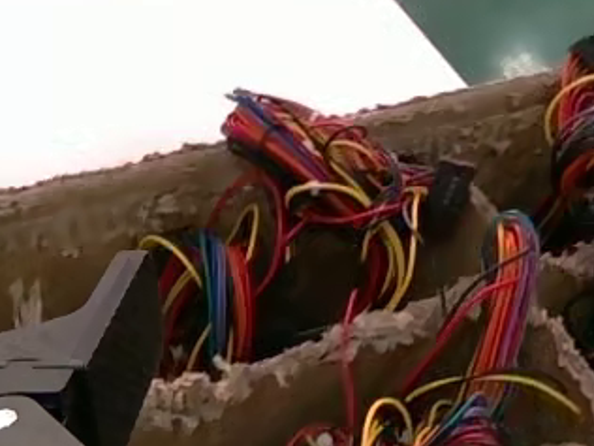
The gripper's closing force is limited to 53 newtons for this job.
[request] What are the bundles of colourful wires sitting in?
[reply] They are sitting in compartments with torn, brown cardboard-like walls.
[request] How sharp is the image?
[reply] Somewhat soft and blurry
[request] For the log: distance between the torn cardboard partitions seen at (x=359, y=349) and the spot at pixel (x=222, y=341)? Round it.
[reply] roughly 6 cm
[request] depth from camera for the spot at pixel (x=254, y=414)
Round it.
[reply] roughly 32 cm
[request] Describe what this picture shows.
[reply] Bundles of multicoloured wires lie in and over rough brown compartments, with a dark gripper part at the lower left.
[request] Can you tell me whether the spot at pixel (x=478, y=362) or the spot at pixel (x=196, y=8) is closer to the camera?
[reply] the spot at pixel (x=478, y=362)
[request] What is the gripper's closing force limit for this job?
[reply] The closing force limit is 53 newtons.
[request] How far is the spot at pixel (x=258, y=337) from the spot at pixel (x=540, y=53)? Round it.
[reply] roughly 173 cm
